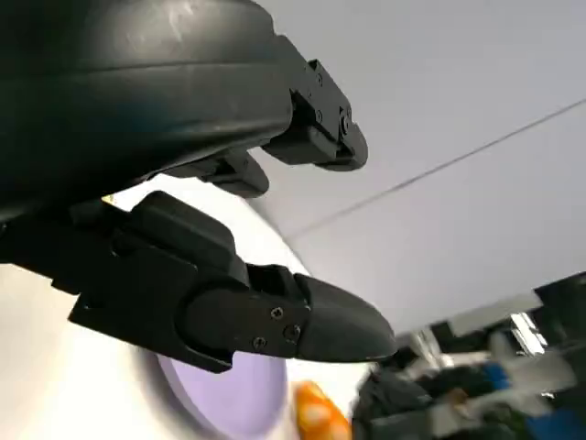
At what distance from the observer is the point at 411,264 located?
2.103ft

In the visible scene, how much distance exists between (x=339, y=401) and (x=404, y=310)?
23.9 cm

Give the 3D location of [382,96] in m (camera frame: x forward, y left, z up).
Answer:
(0.500, -0.117, 0.174)

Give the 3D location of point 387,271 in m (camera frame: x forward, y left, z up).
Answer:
(0.652, -0.162, -0.091)

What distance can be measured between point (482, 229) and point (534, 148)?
0.147 meters

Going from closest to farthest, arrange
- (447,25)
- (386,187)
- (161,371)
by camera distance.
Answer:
(161,371) < (447,25) < (386,187)

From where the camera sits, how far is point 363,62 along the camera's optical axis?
18.91 inches

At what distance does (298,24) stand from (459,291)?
1.731 feet

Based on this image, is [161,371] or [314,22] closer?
[161,371]

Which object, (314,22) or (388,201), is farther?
(388,201)

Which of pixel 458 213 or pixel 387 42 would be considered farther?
pixel 458 213

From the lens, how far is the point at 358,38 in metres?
0.466

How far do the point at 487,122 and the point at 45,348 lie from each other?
1.816 ft

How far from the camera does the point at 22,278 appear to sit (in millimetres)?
212

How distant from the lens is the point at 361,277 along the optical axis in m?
0.663

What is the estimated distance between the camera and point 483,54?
46.2 centimetres

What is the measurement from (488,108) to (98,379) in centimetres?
53.9

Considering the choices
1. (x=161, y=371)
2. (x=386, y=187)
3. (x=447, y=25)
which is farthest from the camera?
(x=386, y=187)

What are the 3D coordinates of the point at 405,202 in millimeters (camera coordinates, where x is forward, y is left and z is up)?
(580, -172, 31)

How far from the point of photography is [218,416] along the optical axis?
0.909 ft

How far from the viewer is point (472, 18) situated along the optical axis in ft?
1.455

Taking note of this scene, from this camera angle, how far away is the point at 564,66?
1.511 ft

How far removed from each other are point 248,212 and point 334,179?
14.4cm
